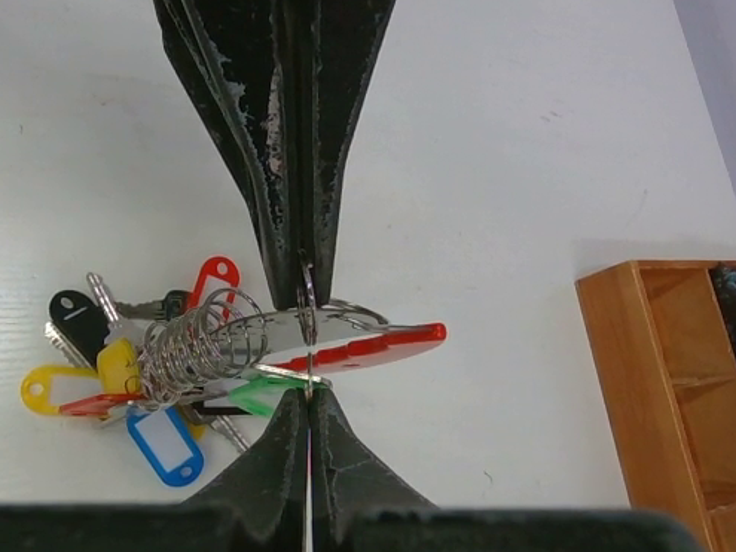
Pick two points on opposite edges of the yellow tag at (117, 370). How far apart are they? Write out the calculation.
Actual size ≈ 2.2 cm
Opposite edges: (113, 342), (121, 394)
Size in the image = √((121 - 113)² + (394 - 342)²) = 53 px
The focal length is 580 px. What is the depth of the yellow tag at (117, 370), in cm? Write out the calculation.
Depth = focal length · actual size / size in the image = 580 · 2.2 / 53 = 24.1 cm
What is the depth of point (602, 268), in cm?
45.4
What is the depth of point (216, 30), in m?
0.10
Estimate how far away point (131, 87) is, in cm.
31.5
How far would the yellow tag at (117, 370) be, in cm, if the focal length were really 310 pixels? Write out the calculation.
Depth = focal length · actual size / size in the image = 310 · 2.2 / 53 = 12.9 cm
